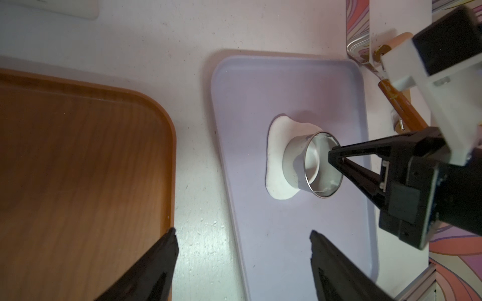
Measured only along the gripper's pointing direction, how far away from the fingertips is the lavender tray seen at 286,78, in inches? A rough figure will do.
7
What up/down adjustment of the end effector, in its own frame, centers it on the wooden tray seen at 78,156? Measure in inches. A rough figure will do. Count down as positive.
-1
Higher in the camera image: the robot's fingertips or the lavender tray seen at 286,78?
the lavender tray seen at 286,78
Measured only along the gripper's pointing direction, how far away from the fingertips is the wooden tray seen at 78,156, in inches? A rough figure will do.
2
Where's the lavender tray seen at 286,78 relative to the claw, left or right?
right
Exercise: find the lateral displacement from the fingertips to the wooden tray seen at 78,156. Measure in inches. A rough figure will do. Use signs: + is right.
-5
